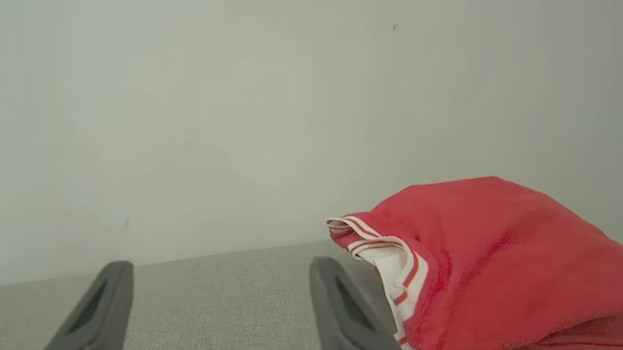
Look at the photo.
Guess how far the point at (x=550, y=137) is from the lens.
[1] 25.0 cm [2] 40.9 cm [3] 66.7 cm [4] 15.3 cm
3
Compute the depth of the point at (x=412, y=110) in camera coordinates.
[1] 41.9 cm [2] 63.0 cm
2
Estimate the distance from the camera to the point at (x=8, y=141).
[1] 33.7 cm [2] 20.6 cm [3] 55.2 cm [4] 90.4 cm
3
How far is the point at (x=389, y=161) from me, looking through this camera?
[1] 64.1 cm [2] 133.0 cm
1
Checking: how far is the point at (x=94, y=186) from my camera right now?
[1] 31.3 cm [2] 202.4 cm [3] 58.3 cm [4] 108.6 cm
3
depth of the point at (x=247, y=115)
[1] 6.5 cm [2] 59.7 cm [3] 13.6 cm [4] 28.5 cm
2
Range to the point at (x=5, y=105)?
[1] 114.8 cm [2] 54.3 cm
2
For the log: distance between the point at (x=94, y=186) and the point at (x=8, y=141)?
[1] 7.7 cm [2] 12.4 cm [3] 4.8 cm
2
